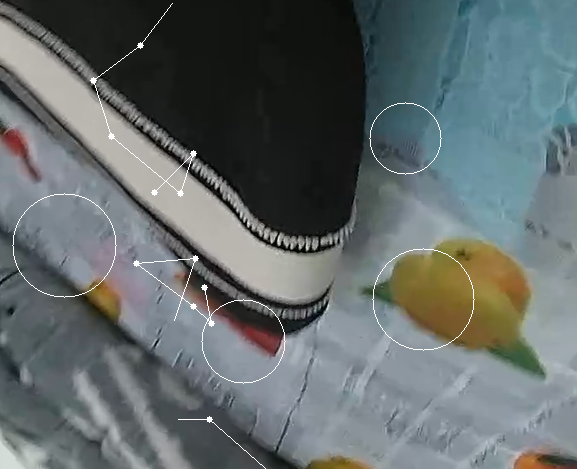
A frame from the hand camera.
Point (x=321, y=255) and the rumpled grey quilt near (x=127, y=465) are 29.4 centimeters apart.
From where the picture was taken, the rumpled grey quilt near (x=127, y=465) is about 36.0 centimeters away.
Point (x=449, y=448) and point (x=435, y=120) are 22.6 centimeters apart.
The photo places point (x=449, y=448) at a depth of 28.3 centimeters.
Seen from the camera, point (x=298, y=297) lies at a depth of 18.2 centimeters.
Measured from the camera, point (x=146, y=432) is 35.4 centimeters away.
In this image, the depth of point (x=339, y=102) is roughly 12.8 centimeters.
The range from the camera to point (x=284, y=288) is 18.0 centimeters.
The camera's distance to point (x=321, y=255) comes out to 16.7 centimeters.
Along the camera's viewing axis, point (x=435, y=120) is 13.6 centimeters out.
